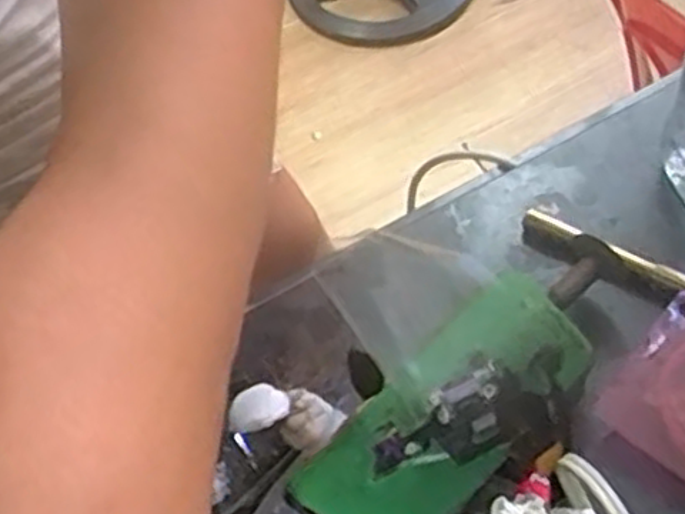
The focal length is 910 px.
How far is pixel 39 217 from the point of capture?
168mm

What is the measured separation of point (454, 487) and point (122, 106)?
14.8 centimetres

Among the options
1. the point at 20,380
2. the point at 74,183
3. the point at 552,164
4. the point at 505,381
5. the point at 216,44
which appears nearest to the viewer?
the point at 20,380

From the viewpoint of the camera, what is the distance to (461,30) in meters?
1.460

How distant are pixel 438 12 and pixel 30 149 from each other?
1.102 metres

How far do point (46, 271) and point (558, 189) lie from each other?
0.228 m

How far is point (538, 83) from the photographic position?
1.396 m

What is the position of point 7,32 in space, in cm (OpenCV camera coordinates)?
(-16.8, -11.3, 44.7)

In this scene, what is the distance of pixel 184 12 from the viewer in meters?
0.202

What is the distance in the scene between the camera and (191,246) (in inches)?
6.86

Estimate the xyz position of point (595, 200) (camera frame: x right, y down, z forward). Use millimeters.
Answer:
(93, -21, 336)

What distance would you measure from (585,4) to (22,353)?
141.2 centimetres

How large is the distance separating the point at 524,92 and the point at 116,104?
1279 mm

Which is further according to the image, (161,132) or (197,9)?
(197,9)

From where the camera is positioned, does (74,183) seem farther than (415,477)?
No

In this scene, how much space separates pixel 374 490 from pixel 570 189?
0.468ft

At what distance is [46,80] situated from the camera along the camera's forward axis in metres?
0.464

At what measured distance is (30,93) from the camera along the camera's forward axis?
1.521ft

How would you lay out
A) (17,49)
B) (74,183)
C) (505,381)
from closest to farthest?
(74,183) → (505,381) → (17,49)

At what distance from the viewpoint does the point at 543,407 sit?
0.260 m

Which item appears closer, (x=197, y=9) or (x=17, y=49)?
(x=197, y=9)

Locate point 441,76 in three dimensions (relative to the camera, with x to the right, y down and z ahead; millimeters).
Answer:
(154, -280, 1402)

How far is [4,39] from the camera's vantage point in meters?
0.446
